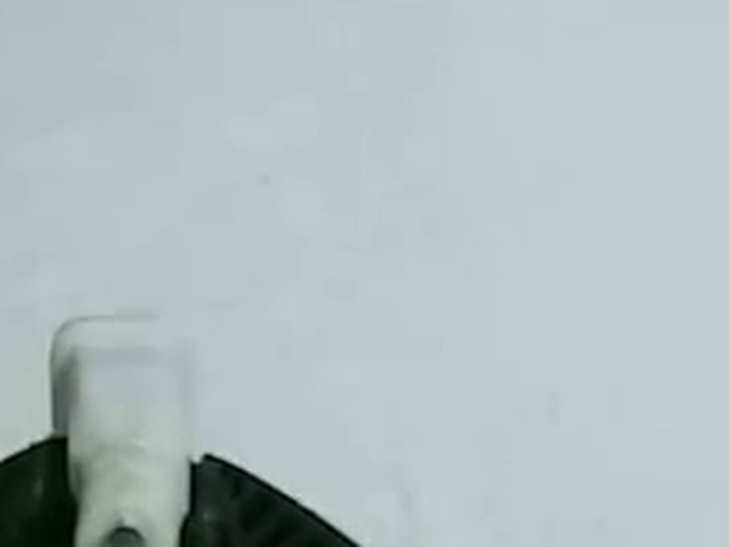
[request] please estimate depth for point (x=479, y=26)
No need to be exact. Don't use digits.
[reply] three hundred forty millimetres
[request] What's the range from the camera to point (x=364, y=29)? No need to be exact. Don't use digits.
[reply] three hundred forty millimetres
[request] So how far is point (x=280, y=85) from point (x=479, y=26)? No need to be exact. Don't use digits.
[reply] fifty-four millimetres
[request] Depth of point (x=691, y=406) from the viewer? No need to be exact. Don't use digits.
[reply] two hundred sixty-four millimetres
[request] I'd like the distance from the camera to point (x=356, y=68). No need to be exact. Don't use digits.
[reply] three hundred thirty millimetres
[request] Please report the distance between the lens and point (x=233, y=436). No need to be exact. Don't use digits.
[reply] two hundred fifty-eight millimetres
